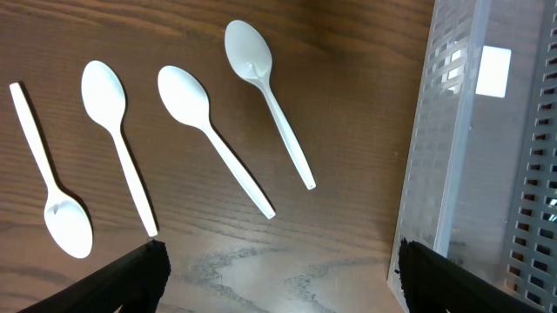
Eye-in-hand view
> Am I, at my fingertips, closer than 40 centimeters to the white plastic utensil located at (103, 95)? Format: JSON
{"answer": true}
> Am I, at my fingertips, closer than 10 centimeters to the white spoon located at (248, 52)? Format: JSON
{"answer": false}
